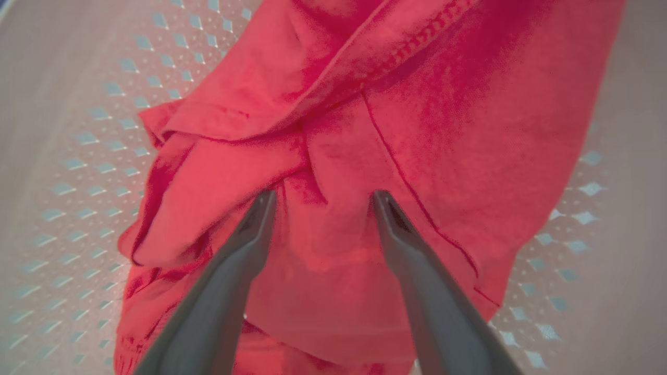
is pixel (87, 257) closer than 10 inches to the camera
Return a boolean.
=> True
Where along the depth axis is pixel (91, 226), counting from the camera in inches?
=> 5.5 inches
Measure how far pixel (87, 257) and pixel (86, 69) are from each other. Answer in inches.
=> 4.3 inches
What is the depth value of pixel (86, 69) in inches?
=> 4.2 inches
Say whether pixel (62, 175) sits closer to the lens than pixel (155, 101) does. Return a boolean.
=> True
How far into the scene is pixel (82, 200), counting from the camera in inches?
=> 5.1 inches
